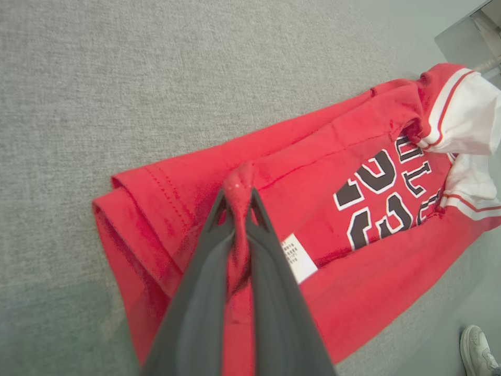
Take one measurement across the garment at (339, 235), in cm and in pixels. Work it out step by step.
Actual size ≈ 15.2 cm
Endpoints: (299, 117), (374, 335)
Apparent size = √((374 − 299)² + (335 − 117)²) = 231 px
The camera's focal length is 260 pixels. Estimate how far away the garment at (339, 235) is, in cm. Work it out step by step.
Distance = focal length × actual size ÷ apparent size = 260 × 15.2 ÷ 231 = 17.1 cm
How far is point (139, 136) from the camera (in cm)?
12.1
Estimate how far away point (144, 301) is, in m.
0.107
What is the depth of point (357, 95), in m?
0.219
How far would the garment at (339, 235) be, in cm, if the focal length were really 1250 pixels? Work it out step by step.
Distance = focal length × actual size ÷ apparent size = 1250 × 15.2 ÷ 231 = 82.3 cm
